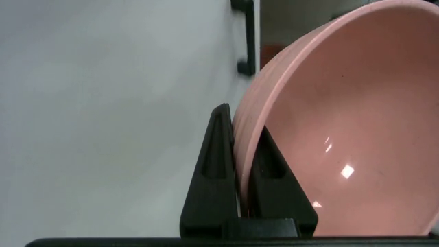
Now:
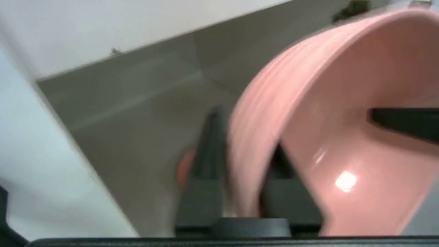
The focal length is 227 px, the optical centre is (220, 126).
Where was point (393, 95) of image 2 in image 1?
out of view
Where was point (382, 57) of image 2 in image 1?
out of view
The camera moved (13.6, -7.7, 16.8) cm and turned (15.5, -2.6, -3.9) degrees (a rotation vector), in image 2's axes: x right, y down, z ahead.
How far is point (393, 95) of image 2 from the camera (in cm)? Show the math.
In image 1: out of view, so can't triangulate
Depth by eye ≈ 14.8 cm
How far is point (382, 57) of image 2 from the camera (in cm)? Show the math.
In image 1: out of view, so can't triangulate
Depth by eye ≈ 12.9 cm
